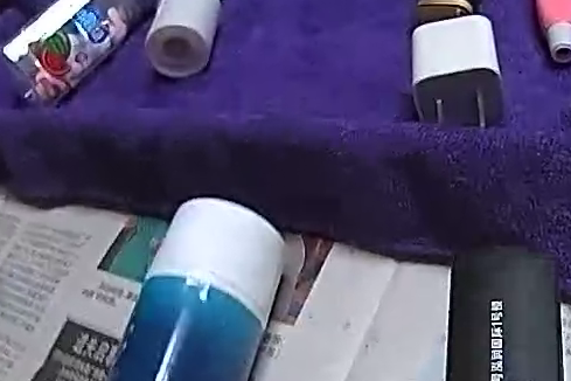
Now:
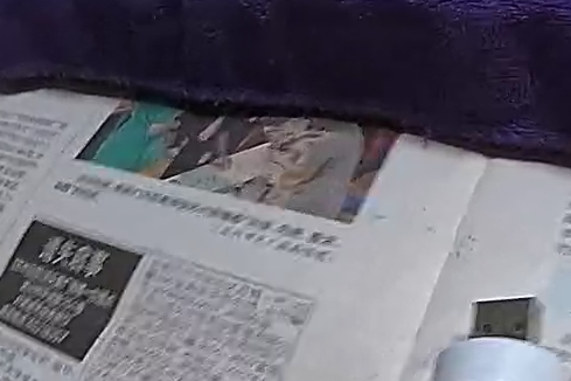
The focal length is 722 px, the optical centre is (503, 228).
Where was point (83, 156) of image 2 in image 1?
[103, 265]
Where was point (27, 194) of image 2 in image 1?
[62, 298]
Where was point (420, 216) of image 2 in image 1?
[342, 315]
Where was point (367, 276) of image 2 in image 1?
[300, 364]
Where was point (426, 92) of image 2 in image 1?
[341, 215]
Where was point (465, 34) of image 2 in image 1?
[362, 172]
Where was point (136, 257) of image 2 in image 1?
hidden
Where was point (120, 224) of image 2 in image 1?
hidden
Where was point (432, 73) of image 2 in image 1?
[345, 200]
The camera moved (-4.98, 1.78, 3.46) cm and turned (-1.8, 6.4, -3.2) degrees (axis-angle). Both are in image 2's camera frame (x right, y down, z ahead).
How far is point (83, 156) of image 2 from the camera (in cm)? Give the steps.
Same point in image 1: (103, 265)
Lens distortion: too large to triangulate
Depth ≈ 17.3 cm
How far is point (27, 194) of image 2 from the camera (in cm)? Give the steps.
Same point in image 1: (62, 298)
Lens distortion: too large to triangulate
Depth ≈ 16.6 cm
